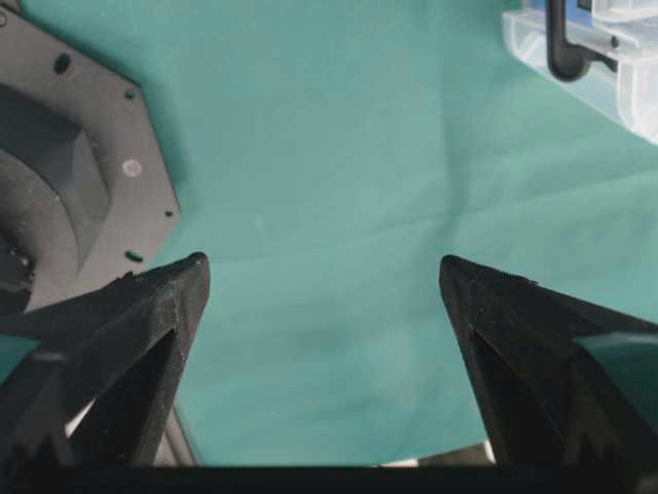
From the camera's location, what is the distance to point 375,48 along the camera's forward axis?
0.41 m

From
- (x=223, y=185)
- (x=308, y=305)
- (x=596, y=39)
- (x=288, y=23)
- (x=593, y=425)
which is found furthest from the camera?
(x=308, y=305)

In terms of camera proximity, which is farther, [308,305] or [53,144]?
[308,305]

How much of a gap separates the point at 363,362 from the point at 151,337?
405mm

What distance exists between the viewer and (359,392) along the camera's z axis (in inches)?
21.03

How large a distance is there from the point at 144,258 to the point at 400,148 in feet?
0.62

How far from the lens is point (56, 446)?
9.4 centimetres

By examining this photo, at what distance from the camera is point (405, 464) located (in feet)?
1.90

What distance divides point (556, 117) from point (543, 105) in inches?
0.56

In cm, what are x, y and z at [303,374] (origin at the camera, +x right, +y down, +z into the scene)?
(-1.1, 10.4, 51.8)

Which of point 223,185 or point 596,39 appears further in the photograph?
point 223,185

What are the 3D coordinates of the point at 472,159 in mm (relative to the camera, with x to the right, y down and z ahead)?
(106, -57, 448)

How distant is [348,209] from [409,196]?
4.4cm

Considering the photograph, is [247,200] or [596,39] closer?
[596,39]

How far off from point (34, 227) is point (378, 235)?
22.8cm

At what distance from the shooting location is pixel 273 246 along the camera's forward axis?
1.511ft

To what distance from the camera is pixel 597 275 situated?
0.51 metres

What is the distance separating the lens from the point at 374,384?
1.747 ft

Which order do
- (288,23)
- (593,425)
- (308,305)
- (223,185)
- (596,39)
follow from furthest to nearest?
1. (308,305)
2. (223,185)
3. (288,23)
4. (596,39)
5. (593,425)

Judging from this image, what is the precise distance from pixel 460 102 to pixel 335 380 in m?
0.24

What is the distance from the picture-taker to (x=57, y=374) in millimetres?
93

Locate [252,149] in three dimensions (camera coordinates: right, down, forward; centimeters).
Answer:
(-4.3, -6.0, 42.5)

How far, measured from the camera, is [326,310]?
49.2cm
